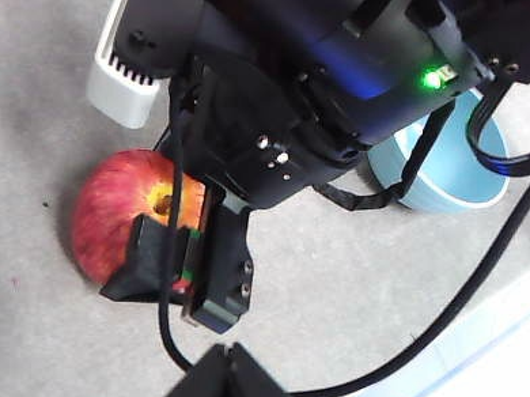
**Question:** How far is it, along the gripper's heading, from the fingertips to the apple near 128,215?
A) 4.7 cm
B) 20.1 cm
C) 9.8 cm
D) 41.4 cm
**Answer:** B

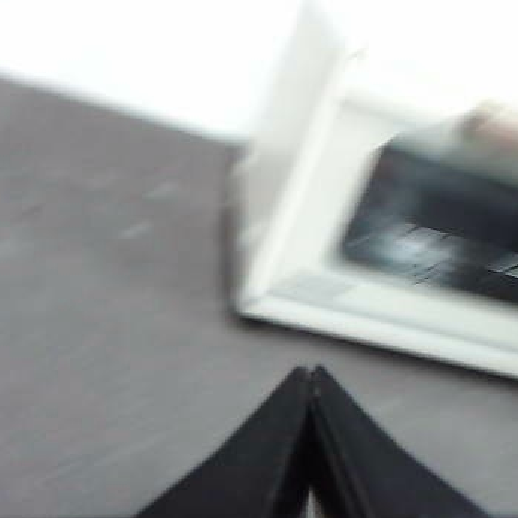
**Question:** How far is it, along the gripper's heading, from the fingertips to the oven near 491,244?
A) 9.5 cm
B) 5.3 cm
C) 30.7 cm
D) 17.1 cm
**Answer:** C

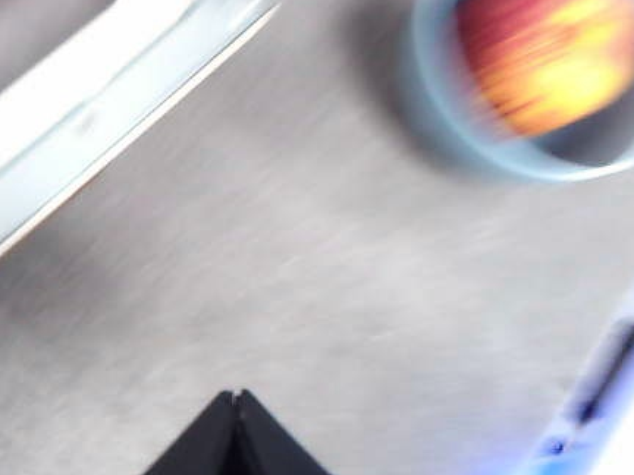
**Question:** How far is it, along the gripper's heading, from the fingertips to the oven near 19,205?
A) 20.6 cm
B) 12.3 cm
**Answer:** B

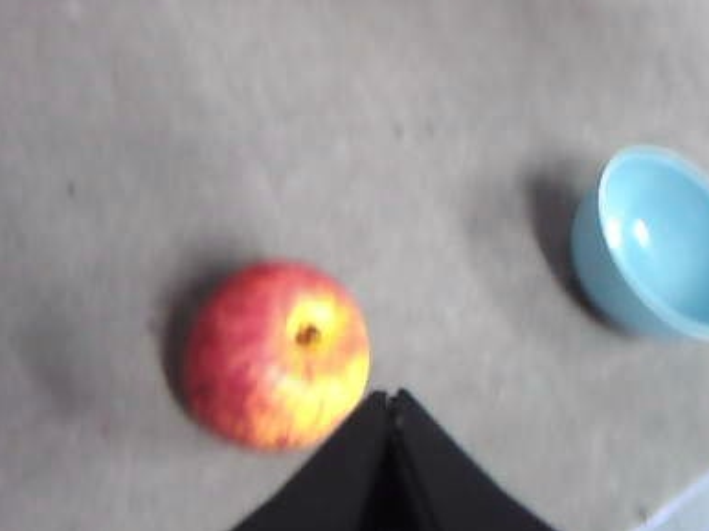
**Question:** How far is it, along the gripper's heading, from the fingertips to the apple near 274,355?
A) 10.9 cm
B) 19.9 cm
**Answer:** B

